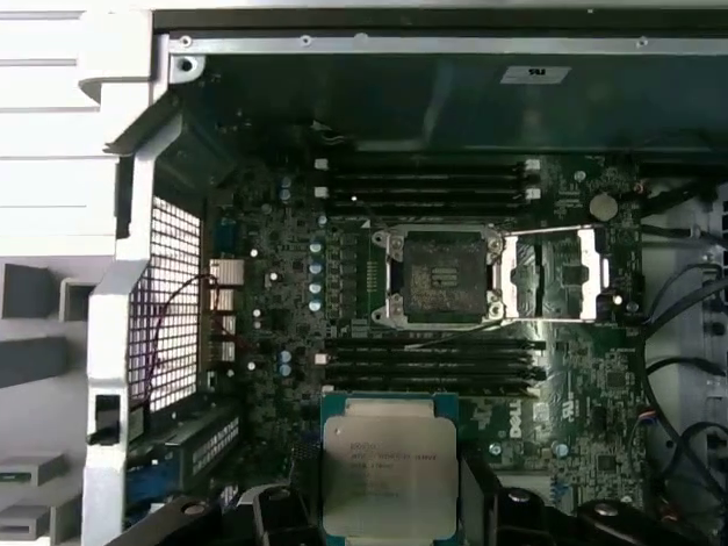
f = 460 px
From where the picture was taken, the cpu seen at [391, 476] is about 15cm away.
From where the picture was taken, the surface at [80, 515] is about 31cm away.
From where the picture was taken, the surface at [377, 90] is about 24cm away.
